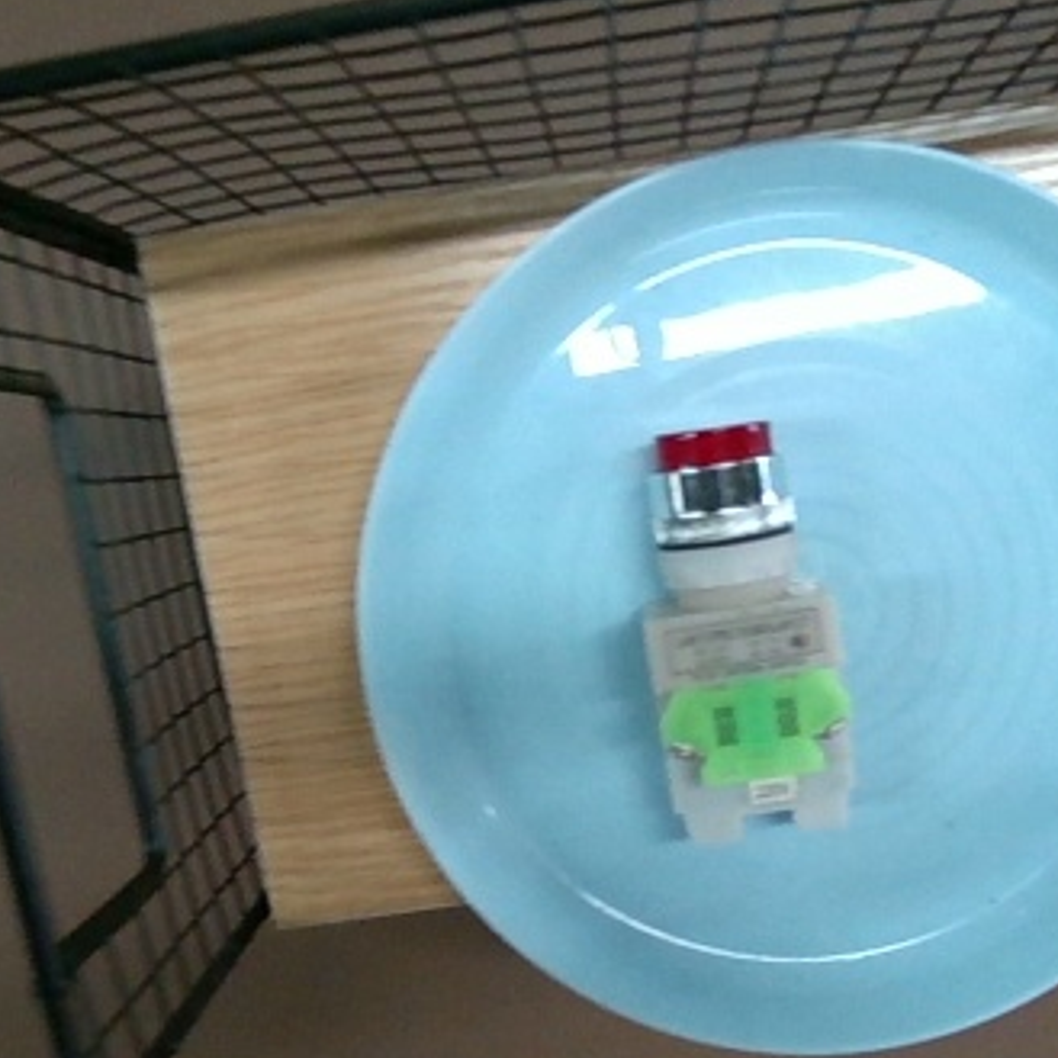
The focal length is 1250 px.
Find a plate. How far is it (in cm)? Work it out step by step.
Location: (1017, 432)
Opposite edges: (820, 143), (820, 1053)
Apparent size = 1053 - 143 = 910 px
Physical size ≈ 18.0 cm
Distance = focal length · physical size / apparent size = 1250 · 18.0 / 910 = 24.7 cm
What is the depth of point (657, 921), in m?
0.270
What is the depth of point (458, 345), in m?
0.235
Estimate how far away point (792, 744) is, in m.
0.251
